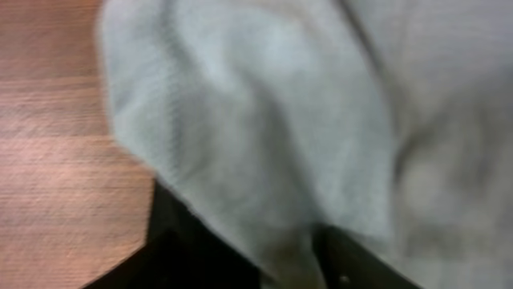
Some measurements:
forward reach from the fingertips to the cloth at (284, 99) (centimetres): 3.8
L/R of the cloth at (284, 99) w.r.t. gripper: right
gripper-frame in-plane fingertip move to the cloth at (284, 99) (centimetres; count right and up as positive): [1.3, 4.2]
